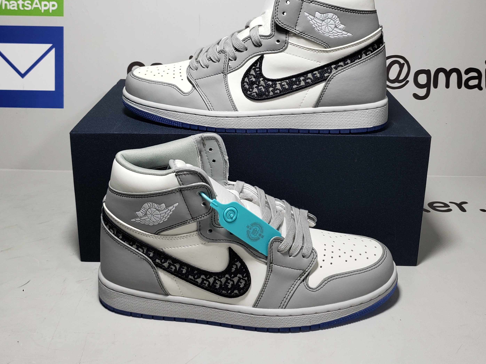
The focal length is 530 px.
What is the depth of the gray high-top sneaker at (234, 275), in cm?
49.6
